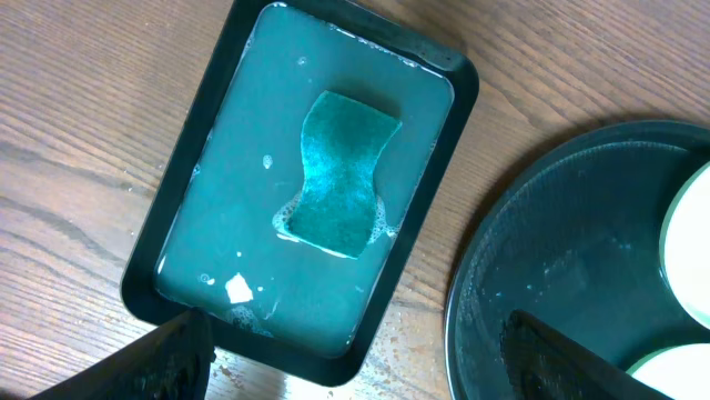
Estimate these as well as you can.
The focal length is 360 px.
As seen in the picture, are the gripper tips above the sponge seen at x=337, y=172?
No.

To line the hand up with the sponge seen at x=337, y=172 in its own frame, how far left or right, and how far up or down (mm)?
It's 15 mm to the left and 29 mm down in the gripper's frame.

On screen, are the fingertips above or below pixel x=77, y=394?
In the picture, the fingertips are above pixel x=77, y=394.

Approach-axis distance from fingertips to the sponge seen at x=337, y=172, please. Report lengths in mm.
It's 184 mm.

